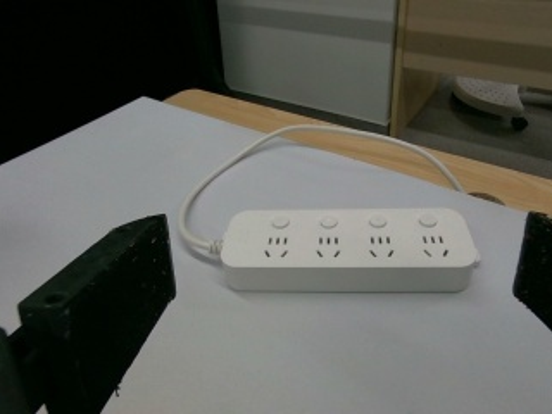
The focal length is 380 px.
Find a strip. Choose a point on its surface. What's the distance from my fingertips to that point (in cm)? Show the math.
Where the fingertips would meet: pixel (337, 235), depth ~ 11.2 cm
Strip: pixel (345, 250), depth ~ 29.4 cm
Forward = object depth - fingertip depth = 29.4 - 11.2 = 18.2 cm
Right of the fingertips ~ 2.1 cm
Down from the fingertips ~ 2.5 cm
Distance = sqrt(forward**2 + right**2 + down**2) = sqrt(18.2**2 + 2.1**2 + 2.5**2) = 18.5 cm
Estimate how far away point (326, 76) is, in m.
1.609
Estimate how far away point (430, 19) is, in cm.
129.6
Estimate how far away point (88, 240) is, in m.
0.370
